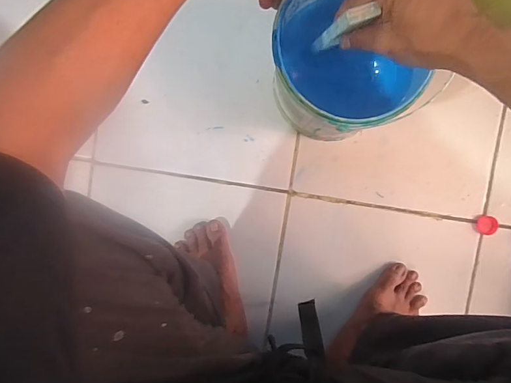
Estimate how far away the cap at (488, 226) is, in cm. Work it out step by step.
Edge pixels: (474, 225), (499, 225)
True size ≈ 3.9 cm
Apparent size = 499 − 474 = 25 px
Focal length ≈ 370 px
Depth = focal length × true size / apparent size = 370 × 3.9 / 25 = 57.7 cm
